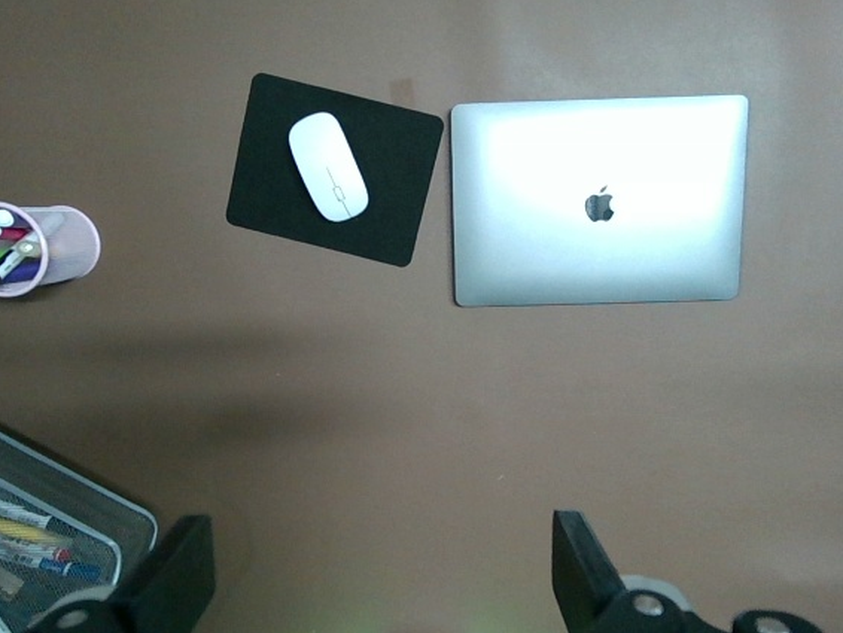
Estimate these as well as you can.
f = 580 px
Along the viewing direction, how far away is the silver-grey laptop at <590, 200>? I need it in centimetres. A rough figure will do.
60 centimetres
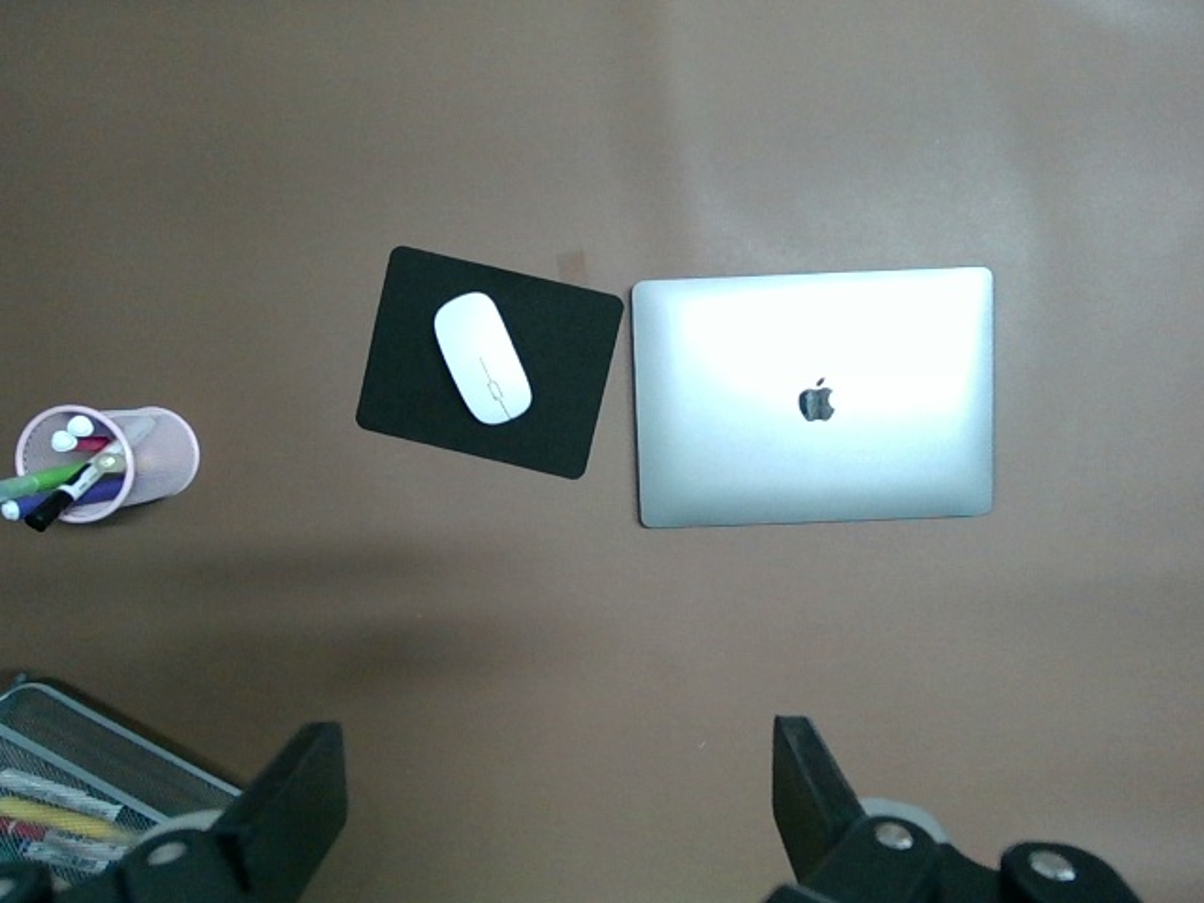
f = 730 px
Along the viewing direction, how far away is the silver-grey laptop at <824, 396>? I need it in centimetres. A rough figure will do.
62 centimetres
